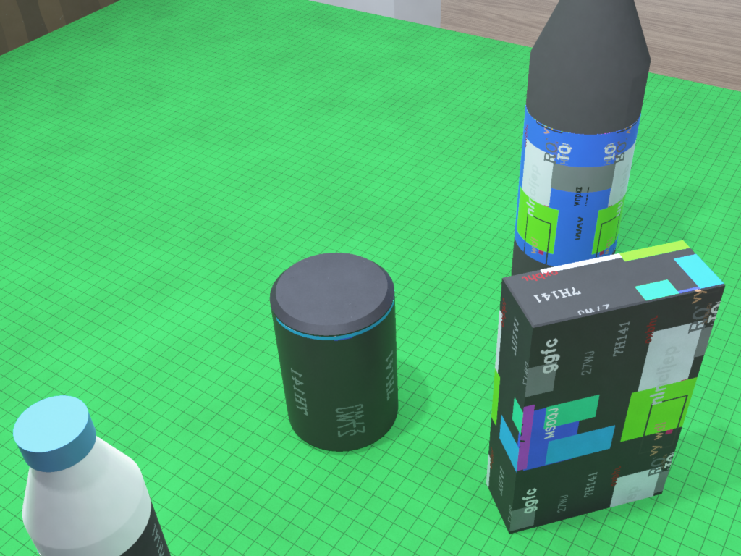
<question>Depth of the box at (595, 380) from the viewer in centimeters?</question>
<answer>Roughly 40.7 cm from the viewpoint.</answer>
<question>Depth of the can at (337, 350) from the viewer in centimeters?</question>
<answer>Roughly 46.5 cm from the viewpoint.</answer>
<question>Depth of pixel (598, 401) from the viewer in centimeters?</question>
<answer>Roughly 41.8 cm from the viewpoint.</answer>
